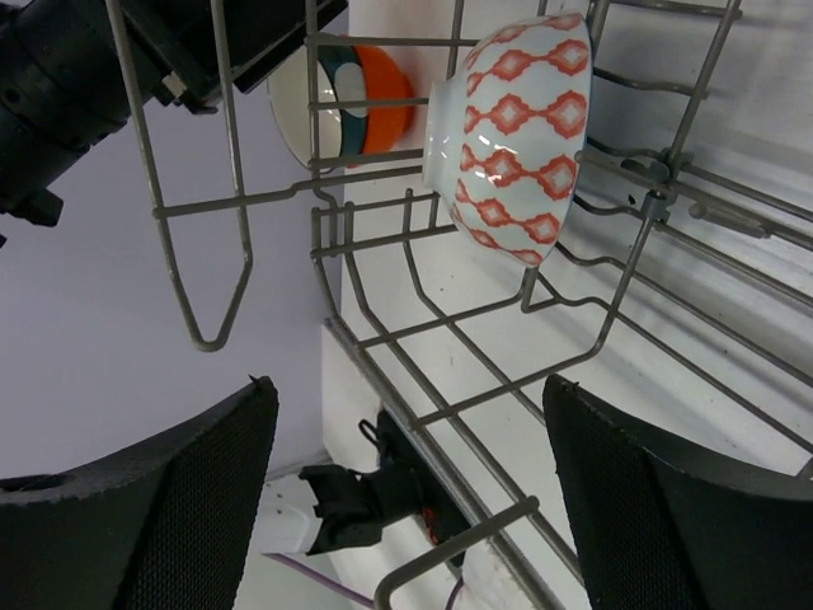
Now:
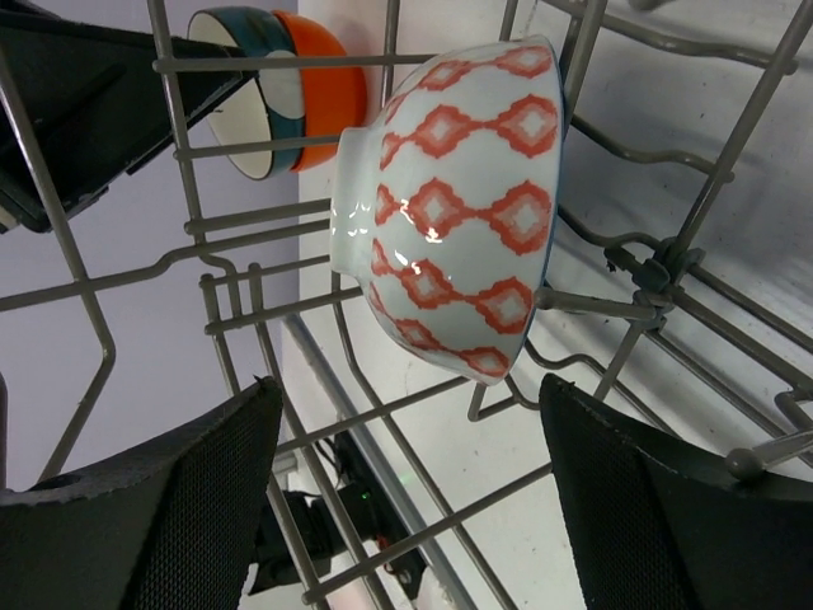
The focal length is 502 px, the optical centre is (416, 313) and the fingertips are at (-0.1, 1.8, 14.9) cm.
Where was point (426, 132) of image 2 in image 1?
[500, 67]
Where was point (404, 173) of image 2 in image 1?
[486, 94]
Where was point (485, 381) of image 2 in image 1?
[540, 253]
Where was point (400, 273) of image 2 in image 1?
[484, 163]
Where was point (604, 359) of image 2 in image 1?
[623, 255]
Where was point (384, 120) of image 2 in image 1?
[466, 67]
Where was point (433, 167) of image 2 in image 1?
[507, 86]
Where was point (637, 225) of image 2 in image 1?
[643, 142]
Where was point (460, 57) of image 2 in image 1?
[517, 24]
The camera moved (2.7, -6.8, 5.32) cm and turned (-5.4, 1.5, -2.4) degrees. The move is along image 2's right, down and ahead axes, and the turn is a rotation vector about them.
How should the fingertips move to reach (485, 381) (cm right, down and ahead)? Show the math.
Match in image 1: (540, 253)
Lens distortion: small
Without the rotation = (540, 253) rotated by (5.4, -1.5, 2.4) degrees = (531, 210)
Shift in y = 210 - 381 = -171 px
Pixels from centre = 210 - 313 = -103 px
Depth = (focal length · move down - pixels from centre · move ahead) / shift = (502 · (-6.8) - (-103) · 5.32) / (-171) = (-3413.6 - (-547.96)) / (-171) = -2865.64 / (-171) = 16.8 cm
Right of the camera = (x - centre x) · depth / focal length = (485 - 416) · 16.8 / 502 = 2.3 cm
Down from the camera = (y - centre y) · depth / focal length = (381 - 313) · 16.8 / 502 = 2.3 cm
Offset = (right, down, depth) - fingertips = (2.3, 2.3, 16.8) - (-0.1, 1.8, 14.9) = (2.4, 0.5, 1.9) cm
Would closing now pinch that exact spot? maybe
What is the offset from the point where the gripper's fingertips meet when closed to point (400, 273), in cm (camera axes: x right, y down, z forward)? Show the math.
Match in image 1: (484, 163)
Lens distortion: small
Without the rotation = (484, 163) rotated by (5.4, -1.5, 2.4) degrees = (480, 113)
Shift in y = 113 - 273 = -160 px
Pixels from centre = 113 - 313 = -200 px
Depth = (focal length · move down - pixels from centre · move ahead) / shift = (502 · (-6.8) - (-200) · 5.32) / (-160) = (-3413.6 - (-1064)) / (-160) = -2349.6 / (-160) = 14.7 cm
Right of the camera = (x - centre x) · depth / focal length = (400 - 416) · 14.7 / 502 = -0.5 cm
Down from the camera = (y - centre y) · depth / focal length = (273 - 313) · 14.7 / 502 = -1.2 cm
Offset = (right, down, depth) - fingertips = (-0.5, -1.2, 14.7) - (-0.1, 1.8, 14.9) = (-0.4, -3.0, -0.2) cm
Would closing now pinch that exact spot? no
